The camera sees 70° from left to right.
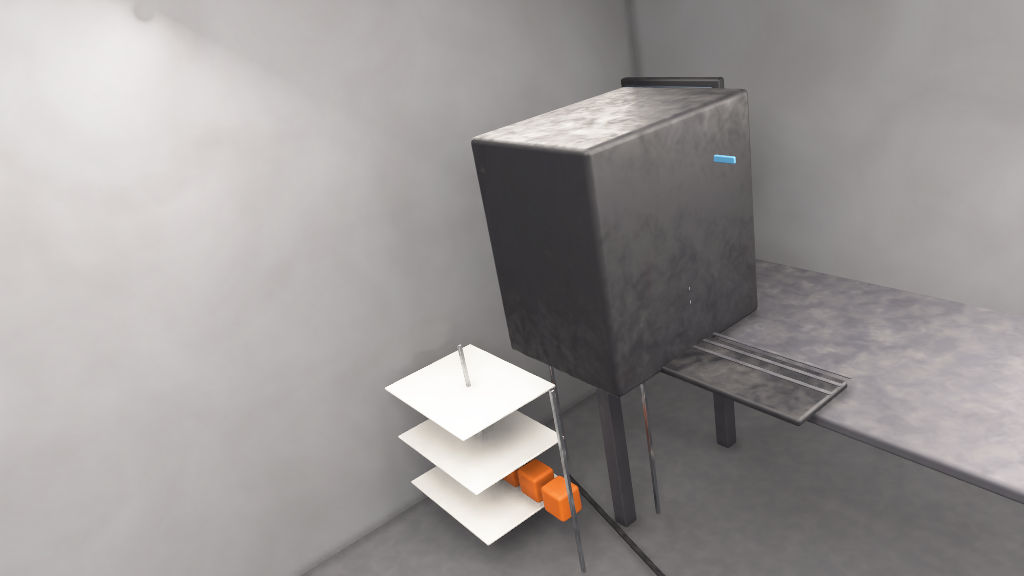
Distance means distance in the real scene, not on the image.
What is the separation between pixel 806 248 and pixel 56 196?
2158 millimetres

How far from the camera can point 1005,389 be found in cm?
144.2

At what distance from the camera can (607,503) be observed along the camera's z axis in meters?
2.37

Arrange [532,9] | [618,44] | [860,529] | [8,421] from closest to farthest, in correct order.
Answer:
[8,421] < [860,529] < [532,9] < [618,44]

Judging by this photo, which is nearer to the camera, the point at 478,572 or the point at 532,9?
the point at 478,572

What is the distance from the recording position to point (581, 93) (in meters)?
2.60

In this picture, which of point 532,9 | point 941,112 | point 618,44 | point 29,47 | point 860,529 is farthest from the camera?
point 618,44

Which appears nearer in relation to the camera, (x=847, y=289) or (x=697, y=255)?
(x=697, y=255)

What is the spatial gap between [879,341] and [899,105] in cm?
76.1

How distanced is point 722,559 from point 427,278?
1.21 m

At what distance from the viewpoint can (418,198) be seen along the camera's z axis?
228.4cm

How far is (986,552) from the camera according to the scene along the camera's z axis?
1948 millimetres

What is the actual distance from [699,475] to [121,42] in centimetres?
205.0

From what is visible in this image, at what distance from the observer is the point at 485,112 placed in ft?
7.77

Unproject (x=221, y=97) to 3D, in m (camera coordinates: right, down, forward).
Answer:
(-0.735, -0.482, 1.868)

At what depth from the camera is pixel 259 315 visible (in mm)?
2052

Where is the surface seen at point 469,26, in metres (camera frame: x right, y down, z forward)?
(-0.130, -0.801, 2.263)

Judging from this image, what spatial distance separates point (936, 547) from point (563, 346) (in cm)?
119.6

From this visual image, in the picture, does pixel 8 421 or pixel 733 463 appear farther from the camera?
pixel 733 463

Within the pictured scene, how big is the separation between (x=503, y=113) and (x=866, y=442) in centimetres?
150.1

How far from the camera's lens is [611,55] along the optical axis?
2.65 meters

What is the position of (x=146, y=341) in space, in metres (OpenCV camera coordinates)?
(-0.932, 0.136, 1.884)

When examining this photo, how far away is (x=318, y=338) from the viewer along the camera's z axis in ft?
7.15
